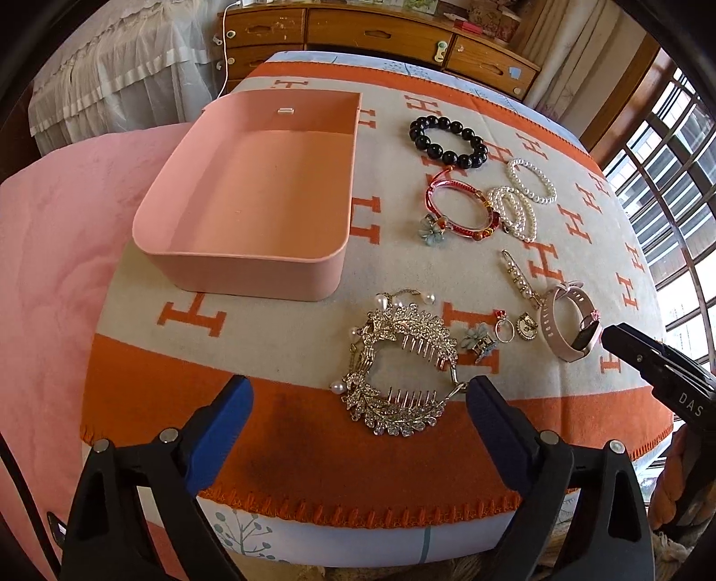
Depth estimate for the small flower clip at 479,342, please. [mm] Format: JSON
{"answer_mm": 157}

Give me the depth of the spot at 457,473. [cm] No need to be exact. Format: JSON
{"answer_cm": 13}

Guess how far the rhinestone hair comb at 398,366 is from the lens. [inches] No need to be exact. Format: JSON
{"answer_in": 6}

